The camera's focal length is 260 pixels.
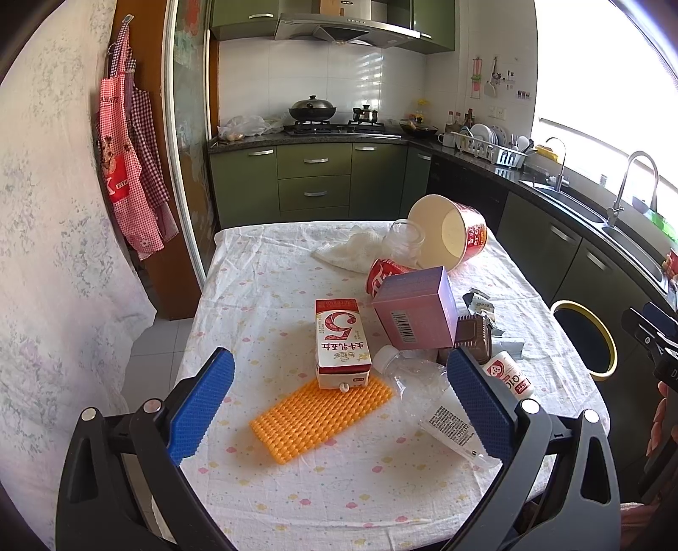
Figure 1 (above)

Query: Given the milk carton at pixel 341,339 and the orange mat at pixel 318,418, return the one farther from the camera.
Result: Of the milk carton at pixel 341,339 and the orange mat at pixel 318,418, the one farther from the camera is the milk carton.
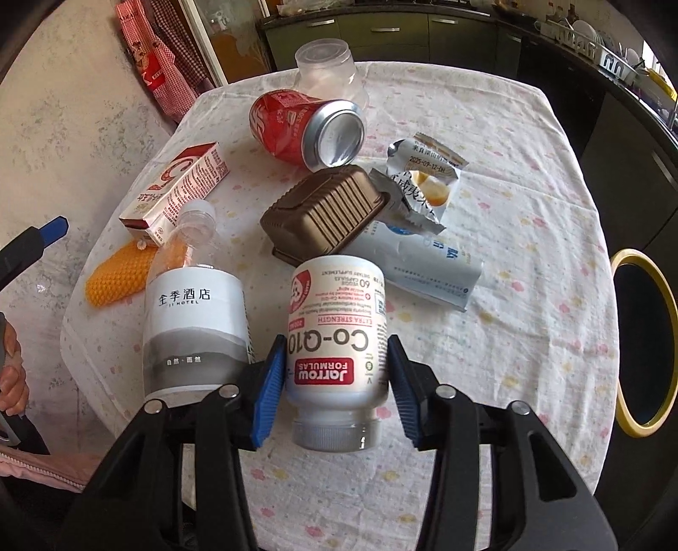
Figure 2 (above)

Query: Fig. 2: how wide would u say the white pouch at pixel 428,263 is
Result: The white pouch at pixel 428,263 has a width of 3.0 cm.
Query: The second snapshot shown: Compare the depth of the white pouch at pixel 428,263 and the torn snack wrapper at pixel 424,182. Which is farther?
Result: In terms of distance to the camera, between the white pouch at pixel 428,263 and the torn snack wrapper at pixel 424,182 the larger belongs to the torn snack wrapper.
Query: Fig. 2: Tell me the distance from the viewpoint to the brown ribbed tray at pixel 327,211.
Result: Looking through the camera, the brown ribbed tray at pixel 327,211 is about 12.7 cm away.
